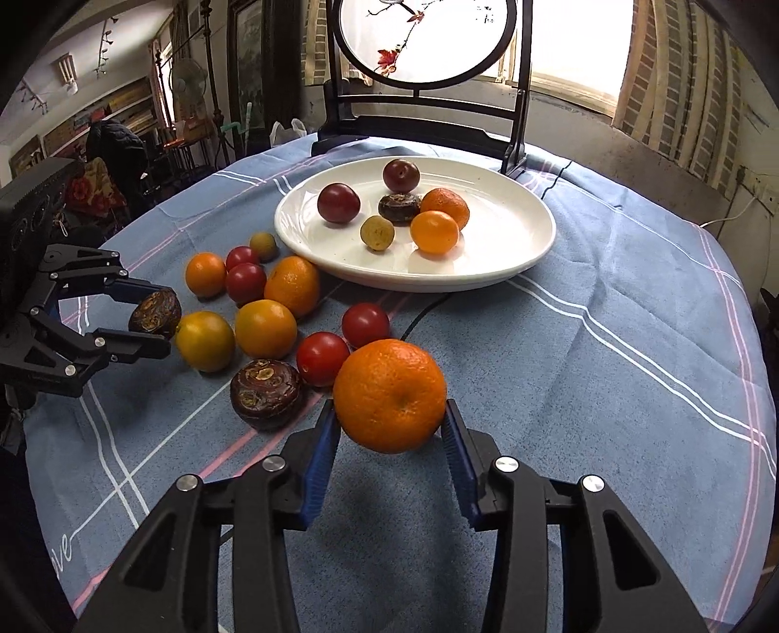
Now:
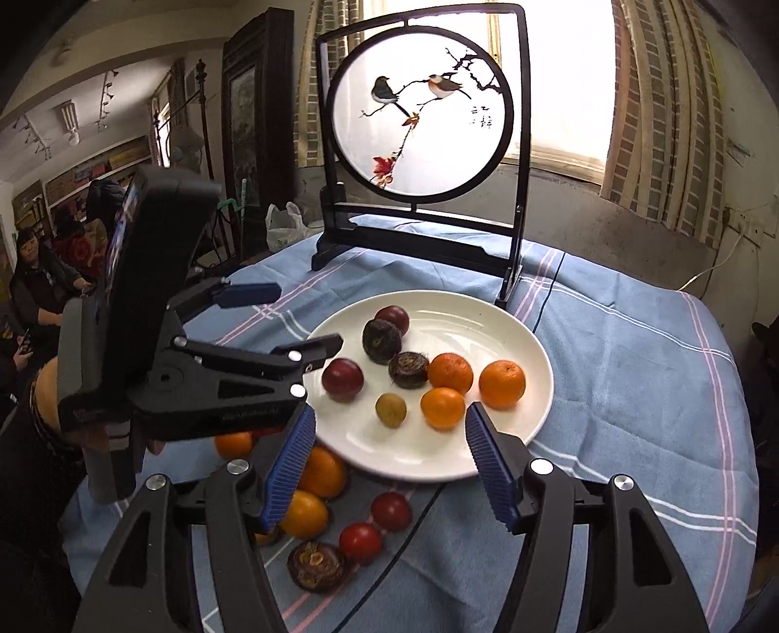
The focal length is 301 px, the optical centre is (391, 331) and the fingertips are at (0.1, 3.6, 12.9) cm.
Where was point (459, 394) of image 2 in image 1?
[452, 219]
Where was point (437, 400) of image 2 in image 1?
[428, 220]
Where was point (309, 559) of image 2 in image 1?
[256, 374]
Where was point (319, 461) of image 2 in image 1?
[292, 267]
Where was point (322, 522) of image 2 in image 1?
[287, 340]
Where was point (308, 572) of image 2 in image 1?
[252, 390]
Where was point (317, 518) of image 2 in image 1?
[281, 332]
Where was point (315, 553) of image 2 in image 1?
[266, 369]
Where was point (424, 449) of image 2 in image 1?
[413, 270]
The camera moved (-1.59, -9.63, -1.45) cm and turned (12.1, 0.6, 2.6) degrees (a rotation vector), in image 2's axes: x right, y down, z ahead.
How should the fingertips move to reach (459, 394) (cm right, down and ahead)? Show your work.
Same point in image 1: (452, 219)
Lens distortion: too large to triangulate
Estimated depth ≈ 24.5 cm
Right of the camera ≈ 5.7 cm
Down from the camera ≈ 5.3 cm
Offset = (right, down, depth) - fingertips = (5.7, 5.3, 24.5) - (0.1, 3.6, 12.9) = (5.6, 1.7, 11.6) cm
Would closing now pinch that exact spot? no
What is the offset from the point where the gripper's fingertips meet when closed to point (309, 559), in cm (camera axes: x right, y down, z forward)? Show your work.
Same point in image 1: (256, 374)
Lens distortion: too large to triangulate
Estimated depth ≈ 15.2 cm
Right of the camera ≈ -5.5 cm
Down from the camera ≈ 15.3 cm
Offset = (right, down, depth) - fingertips = (-5.5, 15.3, 15.2) - (0.1, 3.6, 12.9) = (-5.6, 11.7, 2.3) cm
Would closing now pinch that exact spot? no
